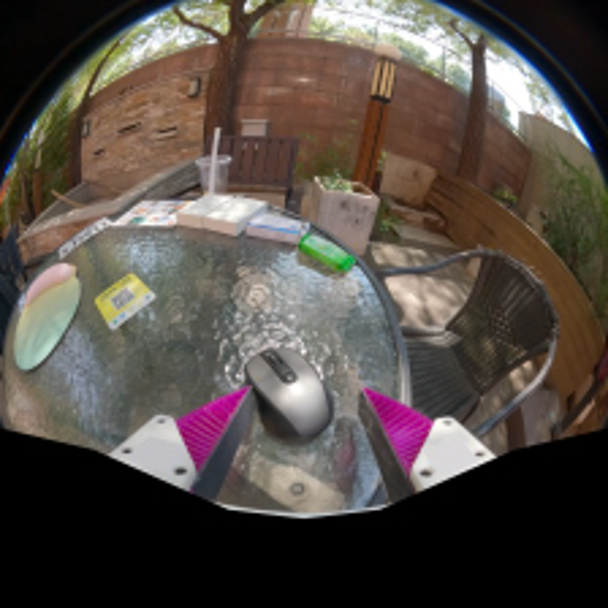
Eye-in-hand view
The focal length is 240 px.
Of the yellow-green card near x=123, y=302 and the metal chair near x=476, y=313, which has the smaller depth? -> The yellow-green card
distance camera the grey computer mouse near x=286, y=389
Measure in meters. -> 0.186 m
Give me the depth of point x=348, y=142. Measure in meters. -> 2.654 m
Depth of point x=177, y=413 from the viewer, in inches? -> 6.8 in
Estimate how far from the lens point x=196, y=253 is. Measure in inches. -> 13.8 in
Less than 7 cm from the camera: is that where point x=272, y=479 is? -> No
